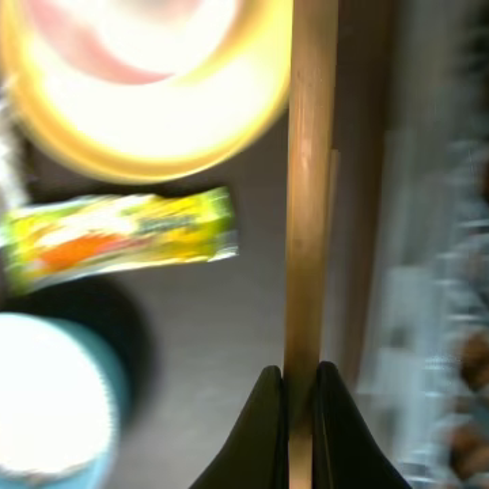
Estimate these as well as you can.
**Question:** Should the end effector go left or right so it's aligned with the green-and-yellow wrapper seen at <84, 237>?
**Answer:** Left, as far as I can tell.

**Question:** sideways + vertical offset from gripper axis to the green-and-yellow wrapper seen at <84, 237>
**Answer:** Move the gripper 12.7 cm left and 3.7 cm down.

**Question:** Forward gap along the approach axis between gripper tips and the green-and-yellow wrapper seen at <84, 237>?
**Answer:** 17.3 cm from the fingertips.

